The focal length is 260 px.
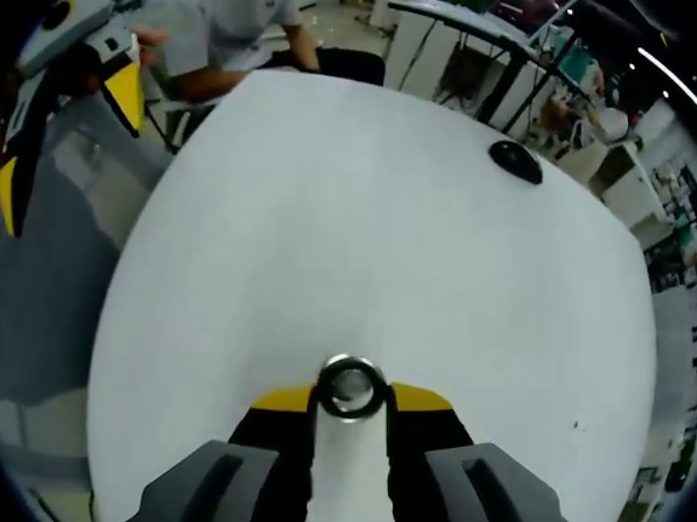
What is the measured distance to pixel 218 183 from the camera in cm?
24.2

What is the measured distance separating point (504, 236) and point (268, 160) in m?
0.290

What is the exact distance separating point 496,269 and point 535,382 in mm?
139

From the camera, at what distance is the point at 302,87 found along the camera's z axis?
33.3cm

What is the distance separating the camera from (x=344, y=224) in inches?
9.53

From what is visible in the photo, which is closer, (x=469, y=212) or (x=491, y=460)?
(x=491, y=460)

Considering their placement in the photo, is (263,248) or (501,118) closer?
(263,248)

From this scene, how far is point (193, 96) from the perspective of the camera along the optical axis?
1.532ft

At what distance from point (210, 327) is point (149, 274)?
0.088m

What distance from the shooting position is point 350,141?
0.954ft

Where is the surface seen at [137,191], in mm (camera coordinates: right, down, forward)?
(-263, -91, 234)

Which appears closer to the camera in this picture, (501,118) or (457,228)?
(457,228)

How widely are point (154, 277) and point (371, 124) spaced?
0.316m

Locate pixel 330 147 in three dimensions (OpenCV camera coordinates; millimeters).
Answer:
(-21, -135, 282)

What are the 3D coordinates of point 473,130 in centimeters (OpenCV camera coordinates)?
(20.9, -22.1, 35.4)

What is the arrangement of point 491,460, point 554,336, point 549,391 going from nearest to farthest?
point 491,460
point 549,391
point 554,336

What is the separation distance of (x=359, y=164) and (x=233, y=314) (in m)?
0.204

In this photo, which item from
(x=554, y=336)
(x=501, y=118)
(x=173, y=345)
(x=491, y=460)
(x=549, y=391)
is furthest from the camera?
(x=501, y=118)

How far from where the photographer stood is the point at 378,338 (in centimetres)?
20.5

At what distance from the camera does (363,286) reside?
8.69 inches

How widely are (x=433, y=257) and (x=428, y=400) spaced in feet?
0.578

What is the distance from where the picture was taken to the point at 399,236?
0.806 ft

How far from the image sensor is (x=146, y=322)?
176 mm
